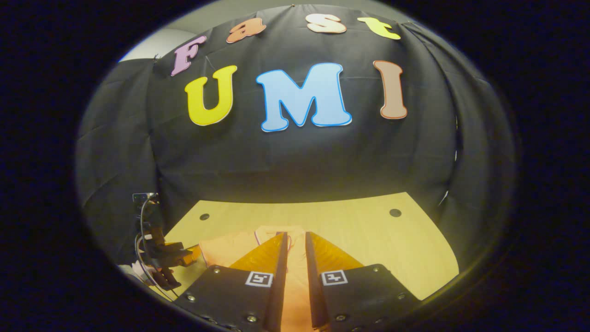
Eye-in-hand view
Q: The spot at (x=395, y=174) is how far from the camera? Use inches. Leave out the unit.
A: 22.5
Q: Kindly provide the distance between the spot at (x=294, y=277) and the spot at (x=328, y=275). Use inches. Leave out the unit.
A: 13.3
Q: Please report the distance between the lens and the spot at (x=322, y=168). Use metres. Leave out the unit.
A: 0.608
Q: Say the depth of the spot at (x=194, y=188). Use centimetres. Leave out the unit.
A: 71.1
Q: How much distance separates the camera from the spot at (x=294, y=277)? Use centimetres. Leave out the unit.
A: 29.2
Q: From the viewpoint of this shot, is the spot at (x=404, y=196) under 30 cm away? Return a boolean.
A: false
